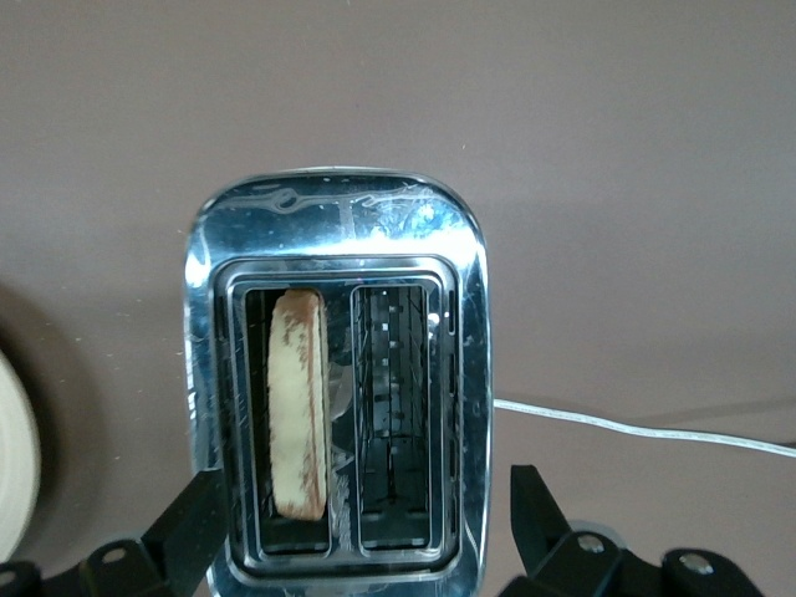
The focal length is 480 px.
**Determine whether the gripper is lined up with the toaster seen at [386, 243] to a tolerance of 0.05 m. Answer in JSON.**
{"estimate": false}

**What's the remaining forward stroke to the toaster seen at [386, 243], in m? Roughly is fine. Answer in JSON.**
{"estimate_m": 0.07}

